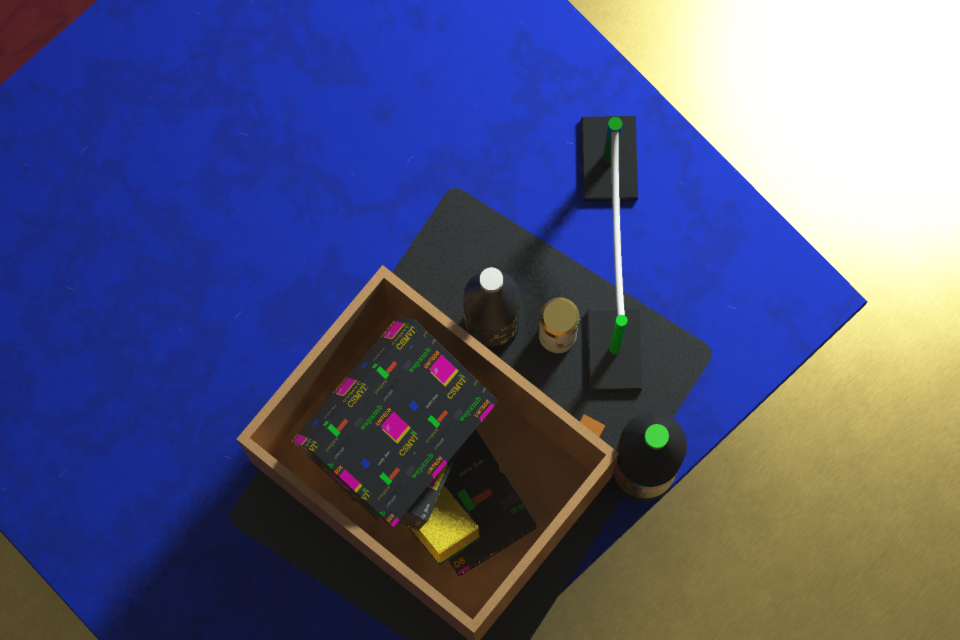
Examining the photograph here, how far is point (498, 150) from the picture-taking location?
3.60 m

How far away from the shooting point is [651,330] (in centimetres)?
354.1

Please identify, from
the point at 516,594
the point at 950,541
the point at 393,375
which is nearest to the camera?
the point at 393,375

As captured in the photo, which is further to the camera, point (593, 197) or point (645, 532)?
point (645, 532)

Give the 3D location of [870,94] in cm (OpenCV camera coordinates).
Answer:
(68.9, -39.8, 444.4)

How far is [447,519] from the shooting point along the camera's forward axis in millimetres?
3395

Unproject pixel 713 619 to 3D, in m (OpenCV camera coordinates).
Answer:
(0.395, 0.506, 4.260)

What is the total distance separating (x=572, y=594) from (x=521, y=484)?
2.679 feet

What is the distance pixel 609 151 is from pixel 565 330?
27.9 centimetres

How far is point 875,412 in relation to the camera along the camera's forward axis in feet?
14.21

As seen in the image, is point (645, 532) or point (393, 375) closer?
point (393, 375)

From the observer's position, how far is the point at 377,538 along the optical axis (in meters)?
3.48

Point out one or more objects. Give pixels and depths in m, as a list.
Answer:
- box [395,420]: 3.257 m

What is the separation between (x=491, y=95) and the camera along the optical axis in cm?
361.2

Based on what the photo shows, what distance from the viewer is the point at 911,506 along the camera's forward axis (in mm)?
4297

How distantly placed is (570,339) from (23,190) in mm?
813

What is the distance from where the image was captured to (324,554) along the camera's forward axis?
3.48m

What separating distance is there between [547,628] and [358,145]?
3.462 feet
